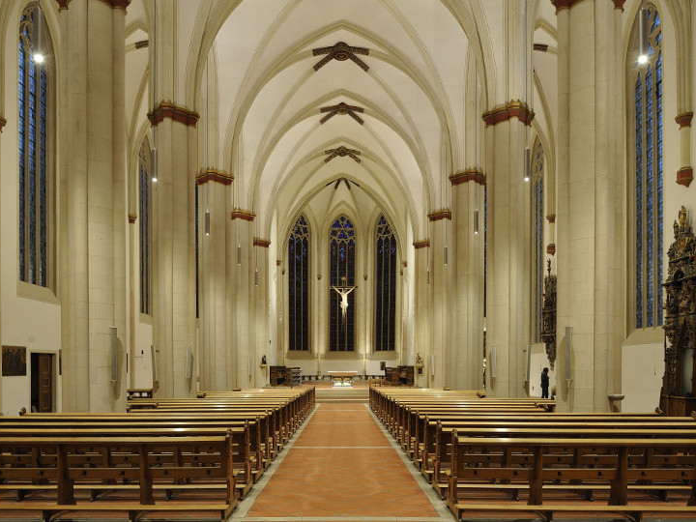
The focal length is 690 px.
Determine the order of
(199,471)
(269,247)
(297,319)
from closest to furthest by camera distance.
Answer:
(199,471)
(269,247)
(297,319)

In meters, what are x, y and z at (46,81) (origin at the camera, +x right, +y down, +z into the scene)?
(-8.35, -4.97, 19.07)

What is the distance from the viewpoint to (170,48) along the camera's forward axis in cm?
1670

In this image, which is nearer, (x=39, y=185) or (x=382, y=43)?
(x=39, y=185)

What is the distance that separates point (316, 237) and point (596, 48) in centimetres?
3665

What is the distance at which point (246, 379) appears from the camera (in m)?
28.2

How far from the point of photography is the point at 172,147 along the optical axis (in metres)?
16.5

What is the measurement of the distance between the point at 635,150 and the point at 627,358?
5.62 metres

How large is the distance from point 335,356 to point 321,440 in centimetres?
3315

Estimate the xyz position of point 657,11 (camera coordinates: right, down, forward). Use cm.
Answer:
(757, -611, 1678)

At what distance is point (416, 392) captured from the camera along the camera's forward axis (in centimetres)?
1793

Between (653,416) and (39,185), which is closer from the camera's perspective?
(653,416)

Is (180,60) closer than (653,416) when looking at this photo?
No

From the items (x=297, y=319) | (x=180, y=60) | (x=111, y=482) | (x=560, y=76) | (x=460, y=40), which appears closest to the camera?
(x=111, y=482)

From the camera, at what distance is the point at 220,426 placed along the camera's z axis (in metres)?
7.86

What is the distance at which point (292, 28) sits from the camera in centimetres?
2313

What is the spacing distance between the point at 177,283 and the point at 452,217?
9.82 meters

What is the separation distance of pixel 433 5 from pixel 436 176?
29.7ft

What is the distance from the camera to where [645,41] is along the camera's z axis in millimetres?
8451

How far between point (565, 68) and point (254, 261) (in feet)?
75.3

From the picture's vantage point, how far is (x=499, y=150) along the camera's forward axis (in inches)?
657

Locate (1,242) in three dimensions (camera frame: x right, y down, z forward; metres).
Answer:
(-7.94, -0.43, 15.76)

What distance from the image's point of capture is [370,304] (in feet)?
153
